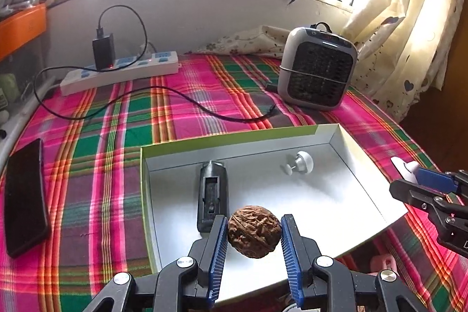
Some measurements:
Which of the power strip and the small white knob is at the greater distance from the camera? Format: JSON
Answer: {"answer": "power strip"}
Let's figure out how wide the brown walnut is. Report lengths in metres. Format: JSON
Answer: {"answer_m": 0.029}
How far is the small white knob at pixel x=302, y=164 to the power strip at pixel x=122, y=73, in metres? Format: JSON
Answer: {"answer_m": 0.355}
